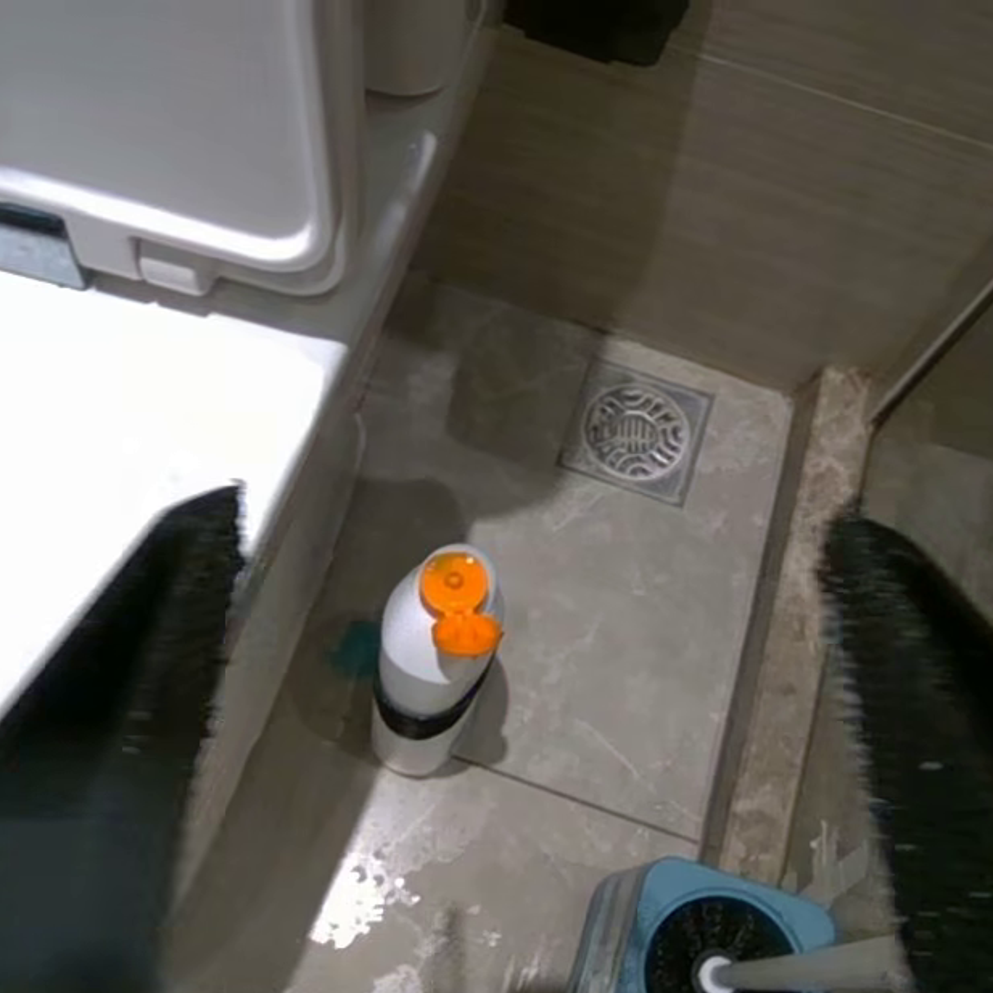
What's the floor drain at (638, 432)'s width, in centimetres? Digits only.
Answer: 10.0
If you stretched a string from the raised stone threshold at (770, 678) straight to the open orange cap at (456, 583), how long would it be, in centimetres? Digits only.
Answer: 32.2
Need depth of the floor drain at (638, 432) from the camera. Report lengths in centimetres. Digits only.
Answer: 81.5
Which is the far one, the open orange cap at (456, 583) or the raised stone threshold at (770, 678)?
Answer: raised stone threshold
